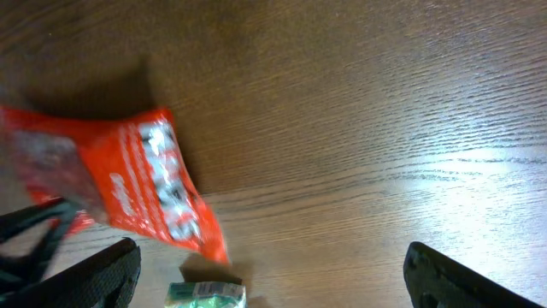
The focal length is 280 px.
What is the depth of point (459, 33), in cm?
14.7
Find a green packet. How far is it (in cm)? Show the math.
Position in the image: (189, 294)
Edges: (167, 294), (245, 294)
Size in pixels = 245 − 167 = 78 px
True size ≈ 7.4 cm
Depth = focal length × true size ÷ size in pixels = 280 × 7.4 ÷ 78 = 26.6 cm
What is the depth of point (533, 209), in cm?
18.9
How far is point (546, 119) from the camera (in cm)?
16.1
